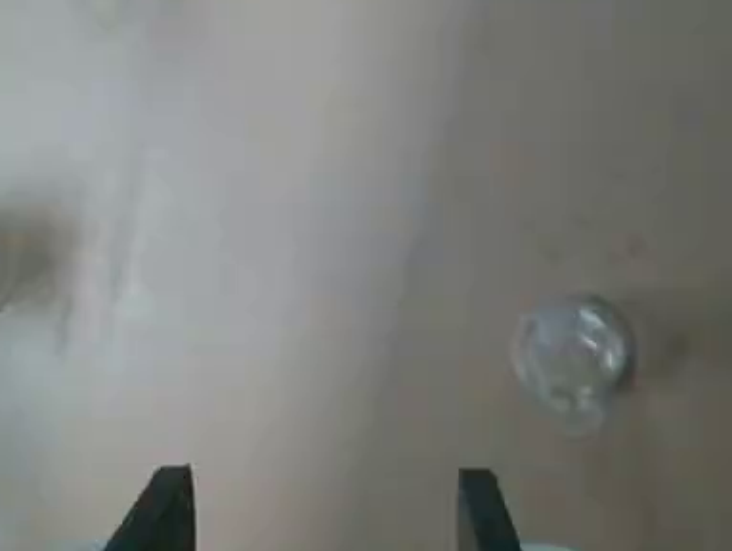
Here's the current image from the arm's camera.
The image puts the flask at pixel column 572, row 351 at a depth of 59 centimetres.
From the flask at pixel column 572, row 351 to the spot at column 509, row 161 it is 16 centimetres.
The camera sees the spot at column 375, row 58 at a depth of 60 centimetres.
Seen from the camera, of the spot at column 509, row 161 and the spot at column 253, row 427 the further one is the spot at column 253, row 427.
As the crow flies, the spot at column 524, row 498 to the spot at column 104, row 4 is 57 centimetres.
